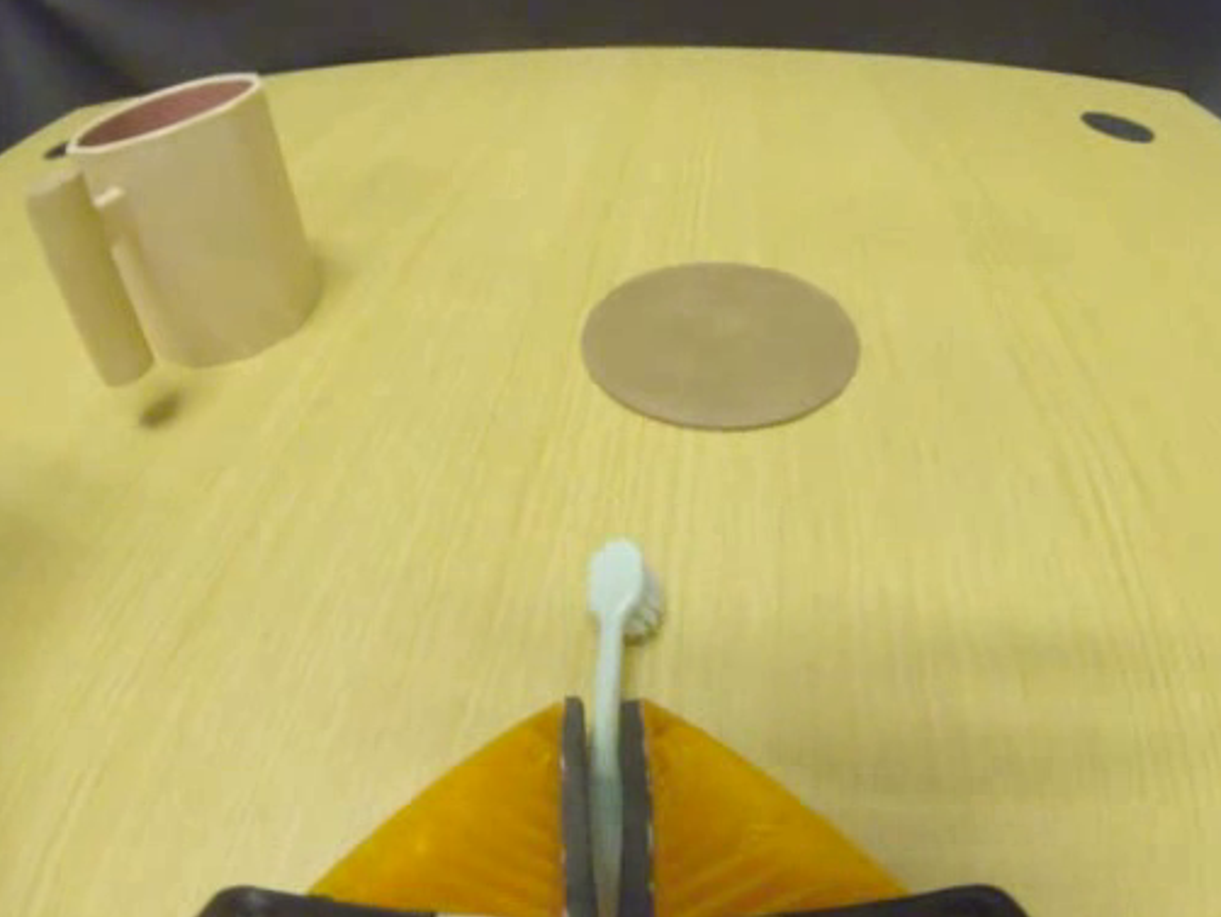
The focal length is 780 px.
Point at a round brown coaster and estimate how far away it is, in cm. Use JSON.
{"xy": [721, 344], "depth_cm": 27.1}
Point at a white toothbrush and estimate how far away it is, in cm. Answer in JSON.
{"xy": [614, 626], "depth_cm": 16.5}
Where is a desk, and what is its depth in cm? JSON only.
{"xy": [1117, 504], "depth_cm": 19.5}
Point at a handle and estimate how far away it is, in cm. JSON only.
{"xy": [91, 278], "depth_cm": 19.7}
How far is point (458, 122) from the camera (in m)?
0.484
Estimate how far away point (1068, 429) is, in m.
0.222
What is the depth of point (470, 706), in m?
0.162
